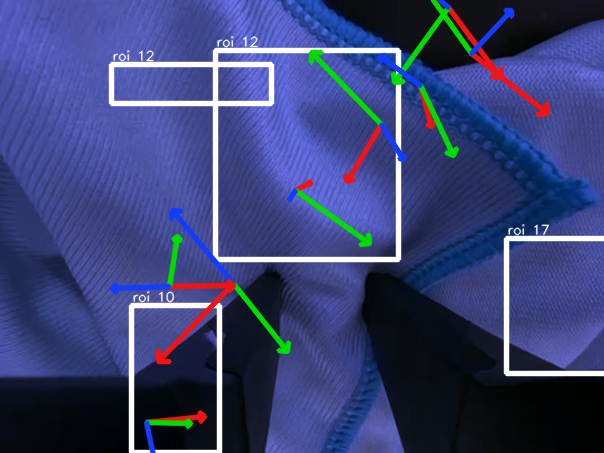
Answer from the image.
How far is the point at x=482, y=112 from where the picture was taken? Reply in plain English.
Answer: It's about 4 in away.
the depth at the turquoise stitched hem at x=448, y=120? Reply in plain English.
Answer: About 4 in from the camera.
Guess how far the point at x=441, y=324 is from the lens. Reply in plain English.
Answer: Around 3 in.
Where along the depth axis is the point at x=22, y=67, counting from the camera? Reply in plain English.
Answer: It's 3 in away.
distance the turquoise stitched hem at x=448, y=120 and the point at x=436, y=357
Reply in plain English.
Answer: My estimate is 2 in.
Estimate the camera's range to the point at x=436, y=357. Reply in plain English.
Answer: 3 in, roughly.
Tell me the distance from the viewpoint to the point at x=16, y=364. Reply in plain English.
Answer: Close to 4 in.
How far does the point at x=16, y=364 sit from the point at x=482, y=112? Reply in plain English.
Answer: About 5 in, straight-line.
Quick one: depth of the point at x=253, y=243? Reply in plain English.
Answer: Estimated at 4 in.
